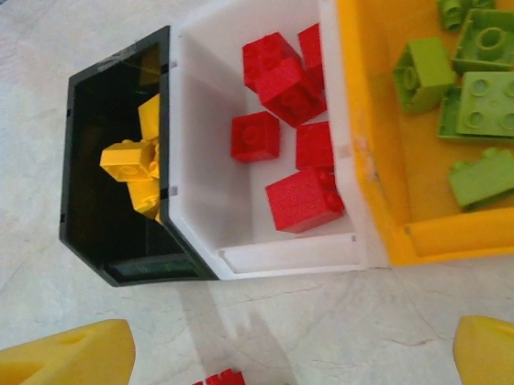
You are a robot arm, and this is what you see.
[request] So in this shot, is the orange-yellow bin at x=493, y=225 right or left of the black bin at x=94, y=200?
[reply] Right.
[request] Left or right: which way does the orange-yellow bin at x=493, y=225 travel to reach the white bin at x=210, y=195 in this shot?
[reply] Left.
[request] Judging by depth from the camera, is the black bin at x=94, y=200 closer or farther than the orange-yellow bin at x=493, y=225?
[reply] Farther.
